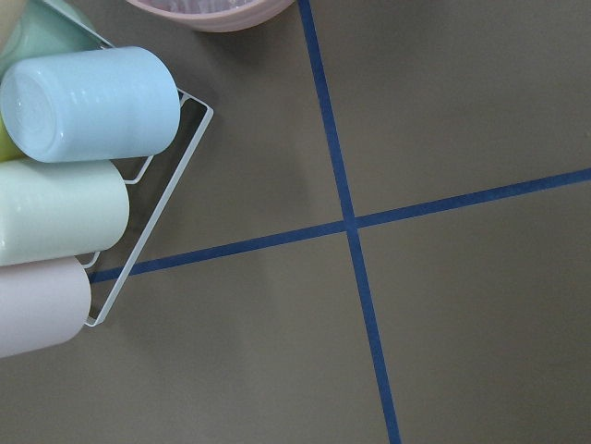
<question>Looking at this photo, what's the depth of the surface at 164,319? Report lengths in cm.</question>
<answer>40.0 cm</answer>
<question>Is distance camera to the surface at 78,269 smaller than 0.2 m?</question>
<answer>no</answer>
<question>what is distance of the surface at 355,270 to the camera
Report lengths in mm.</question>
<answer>381 mm</answer>
